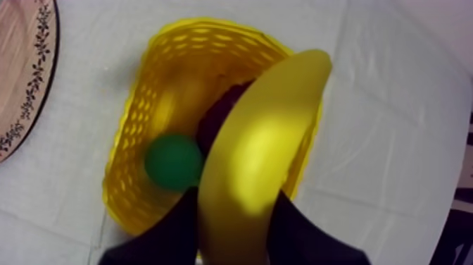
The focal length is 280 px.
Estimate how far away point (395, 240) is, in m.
0.447
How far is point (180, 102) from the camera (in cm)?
31.8
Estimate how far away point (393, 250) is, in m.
0.447
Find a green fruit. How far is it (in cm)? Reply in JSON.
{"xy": [173, 157], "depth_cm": 26.6}
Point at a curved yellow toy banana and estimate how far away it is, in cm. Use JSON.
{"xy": [269, 121], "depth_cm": 9.9}
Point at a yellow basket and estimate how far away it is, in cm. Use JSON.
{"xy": [207, 53], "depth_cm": 29.8}
